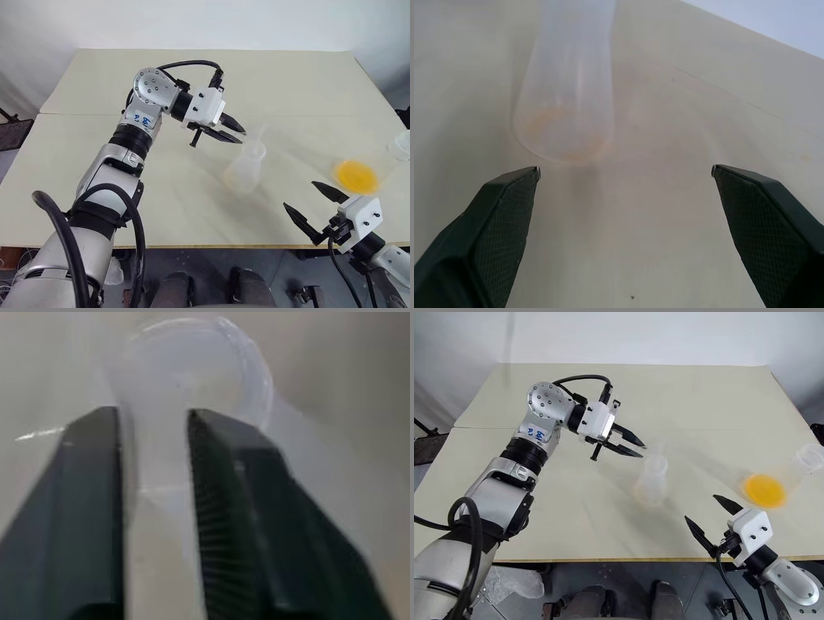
When you look at this picture and think about how far things are from the camera, which would you say is nearer, pixel x=313, y=324 or pixel x=274, y=475?
Answer:
pixel x=274, y=475
Which object, pixel x=337, y=353 or pixel x=267, y=444, has more distance to the camera?
Answer:
pixel x=337, y=353
If you stretched a string from pixel x=274, y=475 straight to pixel x=337, y=353, how long would it be? A rough figure will do.
Answer:
19 centimeters
Need depth of pixel x=102, y=480 from the camera. A rough figure will do.
Answer:
7 centimeters
